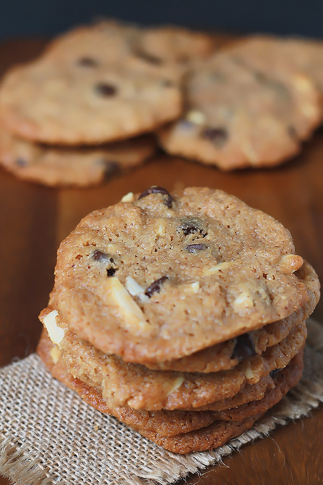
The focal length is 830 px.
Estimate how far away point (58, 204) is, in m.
0.375
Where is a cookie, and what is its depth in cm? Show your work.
Pixel: (175, 274)
Edge pixels: (55, 287), (307, 264)
Span in the image = sqrt((307 - 55)^2 + (287 - 264)^2) = 253 px
Actual span ≈ 7.5 cm
Distance = focal length * actual span / span in the image = 830 * 7.5 / 253 = 24.6 cm
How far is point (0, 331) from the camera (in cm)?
30.5
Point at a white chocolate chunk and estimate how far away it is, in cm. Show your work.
Pixel: (126, 306)
Edge pixels: (108, 278), (142, 330)
Span in the image = sqrt((142 - 108)^2 + (330 - 278)^2) = 62 px
Actual span ≈ 1.7 cm
Distance = focal length * actual span / span in the image = 830 * 1.7 / 62 = 22.8 cm
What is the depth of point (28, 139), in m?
0.383
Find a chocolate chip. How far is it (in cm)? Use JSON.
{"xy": [158, 191], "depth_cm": 27.9}
